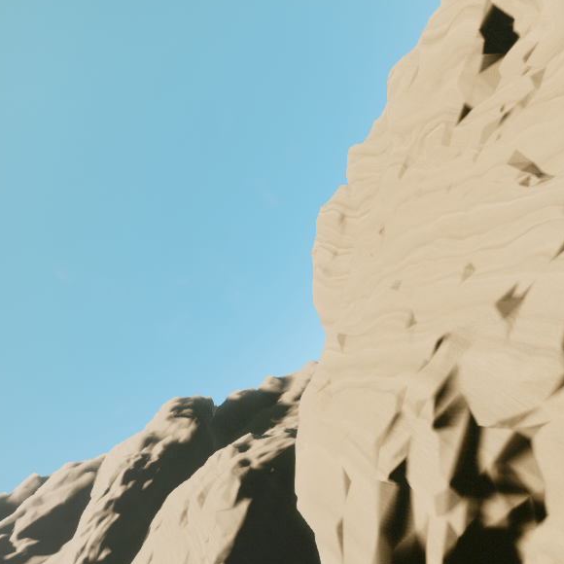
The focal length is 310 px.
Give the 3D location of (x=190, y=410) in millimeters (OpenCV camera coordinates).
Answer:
(-23266, 32886, 79056)

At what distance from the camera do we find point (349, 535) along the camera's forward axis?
9198 millimetres

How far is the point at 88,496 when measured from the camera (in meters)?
69.0

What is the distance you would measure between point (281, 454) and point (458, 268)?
163 feet

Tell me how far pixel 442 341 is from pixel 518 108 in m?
11.1

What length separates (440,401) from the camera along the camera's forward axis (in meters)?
8.24

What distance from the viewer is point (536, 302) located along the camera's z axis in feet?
26.8

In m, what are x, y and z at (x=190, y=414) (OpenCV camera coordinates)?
(-22.70, 33.05, 77.11)

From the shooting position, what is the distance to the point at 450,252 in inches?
470

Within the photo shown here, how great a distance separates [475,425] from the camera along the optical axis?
314 inches

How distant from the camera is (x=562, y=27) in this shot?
484 inches

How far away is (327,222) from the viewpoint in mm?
25471

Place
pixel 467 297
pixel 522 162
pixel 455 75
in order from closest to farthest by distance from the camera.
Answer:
1. pixel 467 297
2. pixel 522 162
3. pixel 455 75

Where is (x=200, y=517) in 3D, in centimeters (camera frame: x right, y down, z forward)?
(-1171, 3426, 4477)

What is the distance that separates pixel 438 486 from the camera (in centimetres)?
792

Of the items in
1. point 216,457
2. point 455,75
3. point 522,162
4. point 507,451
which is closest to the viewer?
point 507,451

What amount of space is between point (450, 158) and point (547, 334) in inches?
431

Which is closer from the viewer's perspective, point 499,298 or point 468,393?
point 468,393

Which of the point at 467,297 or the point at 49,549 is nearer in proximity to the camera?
the point at 467,297

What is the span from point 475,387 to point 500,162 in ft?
31.1

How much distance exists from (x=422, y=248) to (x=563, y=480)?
8.67 m

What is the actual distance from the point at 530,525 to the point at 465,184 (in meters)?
12.0

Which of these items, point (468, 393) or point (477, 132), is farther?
point (477, 132)
